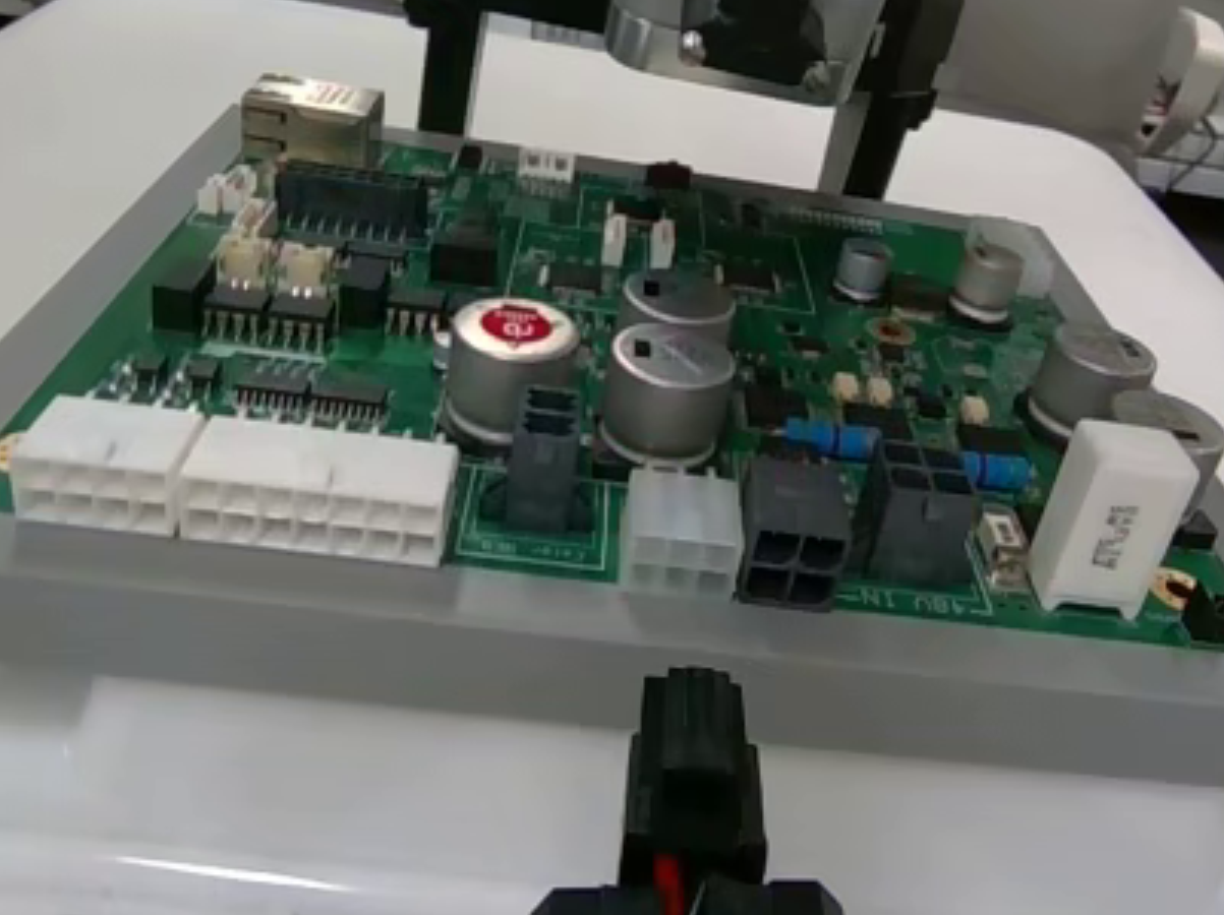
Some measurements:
If a spotlight crossed the photo starting at the right edge, would it light the white connector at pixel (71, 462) after or before lighting the centre?
after

Would a gripper starting at the right edge of the image have less or more risk of hitting the white block at pixel (1109, 516) than one at the left edge?
more

If this photo were flipped top to bottom, would the white connector appear to the right or left of the white block at pixel (1109, 516)?
left

